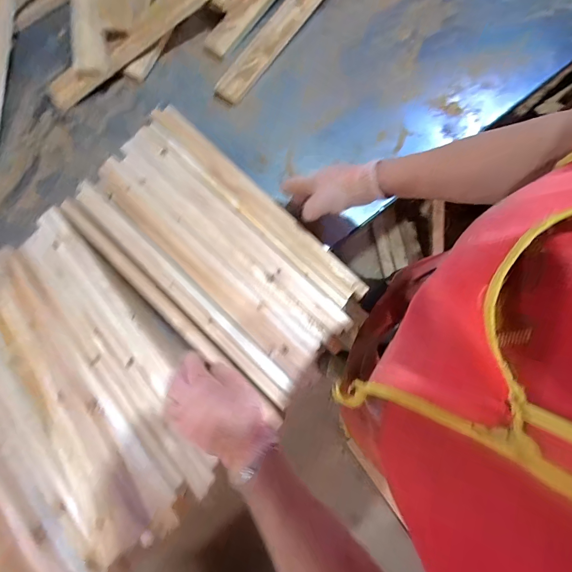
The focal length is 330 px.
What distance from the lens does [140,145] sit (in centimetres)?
58.7

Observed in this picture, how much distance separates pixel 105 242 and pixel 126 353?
18.7 cm

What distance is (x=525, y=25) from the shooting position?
0.730 metres

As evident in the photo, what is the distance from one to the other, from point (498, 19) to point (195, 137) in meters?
0.722

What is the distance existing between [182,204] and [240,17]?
17.98 inches

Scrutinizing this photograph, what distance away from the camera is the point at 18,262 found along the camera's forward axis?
54.3cm

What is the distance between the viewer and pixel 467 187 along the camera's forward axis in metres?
0.415

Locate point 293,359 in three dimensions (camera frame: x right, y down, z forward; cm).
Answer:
(1.1, 11.4, 51.7)

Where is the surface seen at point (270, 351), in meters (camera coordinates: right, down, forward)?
(-0.023, 0.102, 0.520)

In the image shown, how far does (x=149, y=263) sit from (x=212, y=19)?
523 mm

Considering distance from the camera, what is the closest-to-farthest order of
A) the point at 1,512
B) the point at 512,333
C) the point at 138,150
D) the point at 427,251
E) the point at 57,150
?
1. the point at 512,333
2. the point at 1,512
3. the point at 138,150
4. the point at 57,150
5. the point at 427,251

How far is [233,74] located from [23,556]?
2.797 ft

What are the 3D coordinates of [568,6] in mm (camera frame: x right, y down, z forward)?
(630, -623, 743)

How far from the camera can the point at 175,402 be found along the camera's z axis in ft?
1.363

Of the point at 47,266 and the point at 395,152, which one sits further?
the point at 395,152

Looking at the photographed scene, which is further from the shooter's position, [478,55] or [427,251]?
[427,251]

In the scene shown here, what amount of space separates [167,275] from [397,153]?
50.5cm

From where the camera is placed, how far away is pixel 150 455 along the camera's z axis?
489mm

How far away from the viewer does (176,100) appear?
0.662 m

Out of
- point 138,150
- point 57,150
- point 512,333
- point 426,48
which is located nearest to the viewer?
point 512,333

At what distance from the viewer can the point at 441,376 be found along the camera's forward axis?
0.690 feet

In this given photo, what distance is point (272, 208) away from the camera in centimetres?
57.2
